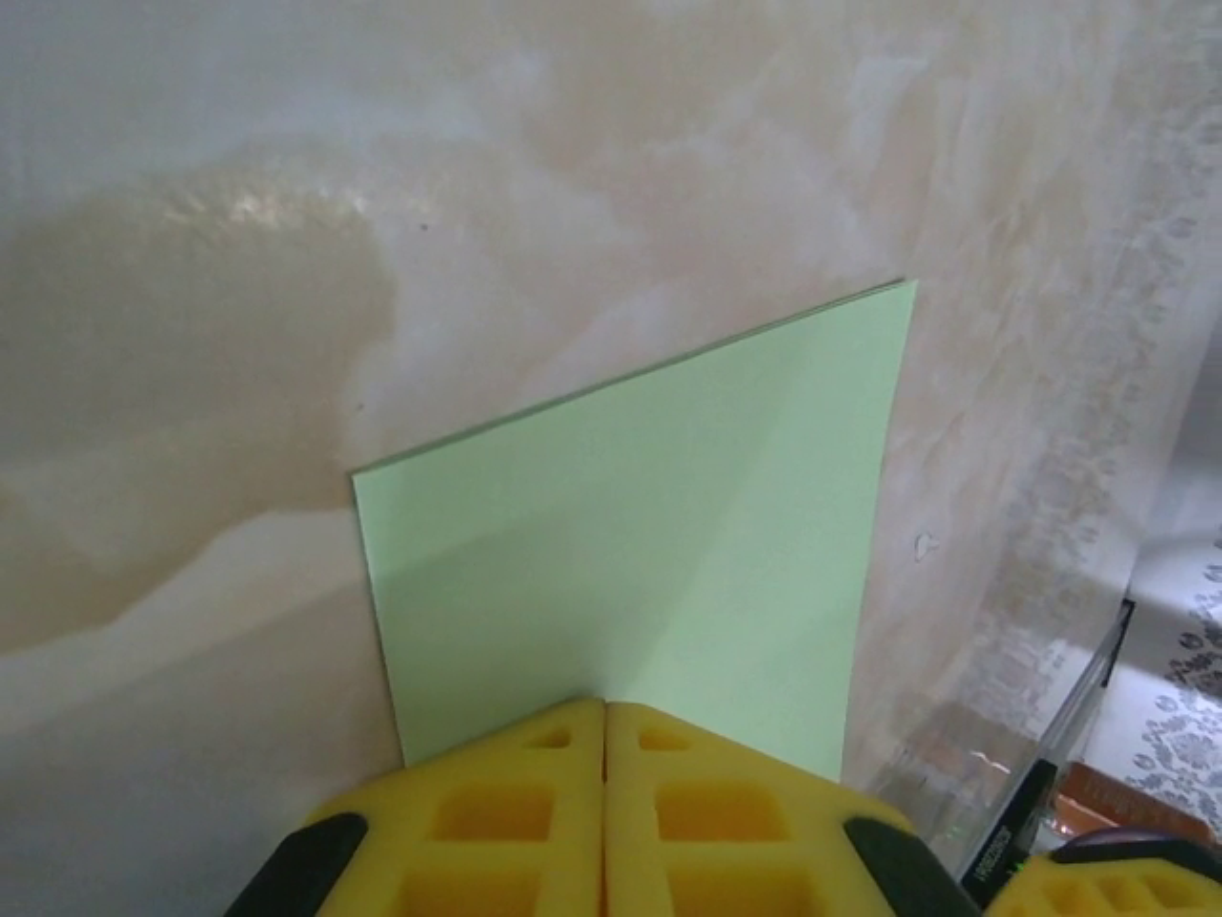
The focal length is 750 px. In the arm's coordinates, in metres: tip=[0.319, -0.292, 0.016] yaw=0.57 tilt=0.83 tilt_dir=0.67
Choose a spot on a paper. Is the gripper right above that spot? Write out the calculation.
Paper: pixel (631, 554)
Going straight down, the gripper lands at: (594, 732)
Offset right in the picture ≈ 0.007 m
Offset up in the picture ≈ 0.023 m
Picture right, in the arm's axes = (cos(yaw), sin(yaw)) = (cos(0.57), sin(0.57)) = (0.842, 0.540)
Picture up, in the arm's axes = (-sin(yaw), cos(yaw)) = (-0.540, 0.842)
Move = offset right · picture right + offset up · picture up = 0.007 · (0.842, 0.540) + 0.023 · (-0.540, 0.842) = (-0.007, 0.023) m
Target = tip + move = (0.319, -0.292) + (-0.007, 0.023) = (0.312, -0.269) m
Length of the move = √((-0.007)² + 0.023²) = 0.024 m
Lined up (within 0.02 m)? 0.024 ≥ 0.02, so no
